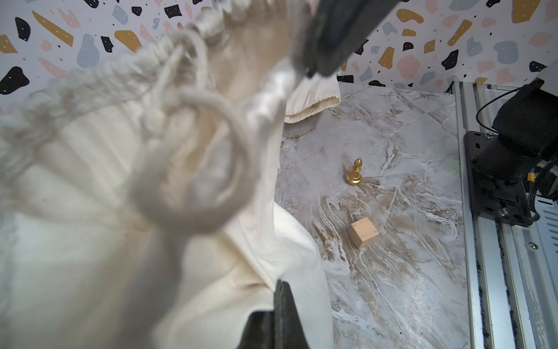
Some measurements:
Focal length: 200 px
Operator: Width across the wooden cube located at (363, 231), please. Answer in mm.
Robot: 39 mm
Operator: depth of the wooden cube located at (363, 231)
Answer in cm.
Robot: 29.5 cm
